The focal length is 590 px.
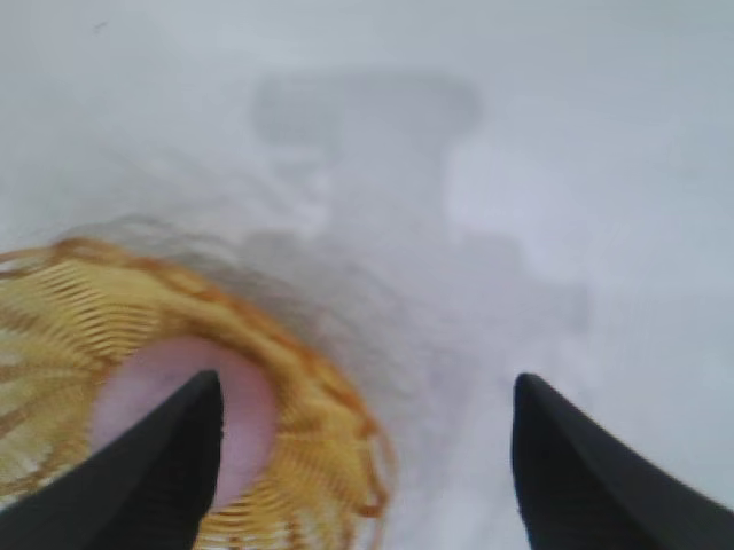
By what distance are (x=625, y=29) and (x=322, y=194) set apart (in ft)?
0.399

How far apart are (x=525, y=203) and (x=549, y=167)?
0.050 ft

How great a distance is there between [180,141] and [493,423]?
16.2 cm

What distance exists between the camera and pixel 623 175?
0.714ft

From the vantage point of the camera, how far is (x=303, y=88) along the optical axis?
0.213m

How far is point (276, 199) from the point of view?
0.221 m

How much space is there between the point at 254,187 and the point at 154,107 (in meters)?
0.045

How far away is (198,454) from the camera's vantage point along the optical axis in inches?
4.10

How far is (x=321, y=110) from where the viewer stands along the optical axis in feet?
0.703

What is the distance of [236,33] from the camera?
21.0cm

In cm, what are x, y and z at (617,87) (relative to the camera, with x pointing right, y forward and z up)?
(8.8, 21.2, 6.2)

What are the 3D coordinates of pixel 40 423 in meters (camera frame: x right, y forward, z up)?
(-0.120, 0.217, -0.059)

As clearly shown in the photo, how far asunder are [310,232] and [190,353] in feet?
0.205

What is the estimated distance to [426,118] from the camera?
0.215m

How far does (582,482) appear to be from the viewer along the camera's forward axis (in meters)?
0.089

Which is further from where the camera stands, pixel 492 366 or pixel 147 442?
pixel 492 366

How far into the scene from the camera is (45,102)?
215 millimetres

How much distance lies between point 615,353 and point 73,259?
0.682 feet

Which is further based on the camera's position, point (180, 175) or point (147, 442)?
point (180, 175)

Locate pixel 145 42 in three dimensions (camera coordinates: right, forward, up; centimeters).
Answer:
(-8.0, 21.1, 7.8)
